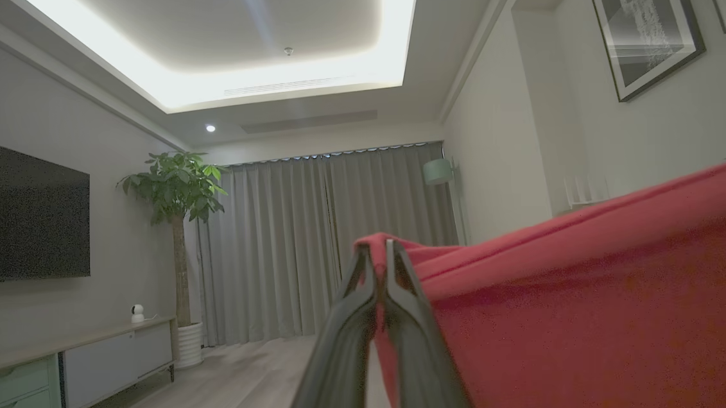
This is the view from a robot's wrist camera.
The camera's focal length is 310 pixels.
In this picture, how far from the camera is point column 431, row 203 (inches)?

Its depth is about 143.6 in.

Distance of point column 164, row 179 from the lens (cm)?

I'd say 277.6 cm.

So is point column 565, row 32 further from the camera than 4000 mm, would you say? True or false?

False.

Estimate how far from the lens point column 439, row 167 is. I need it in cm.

Looks like 316.0 cm.

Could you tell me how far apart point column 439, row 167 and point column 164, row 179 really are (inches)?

Around 98.8 in, point to point.

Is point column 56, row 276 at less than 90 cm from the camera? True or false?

False.

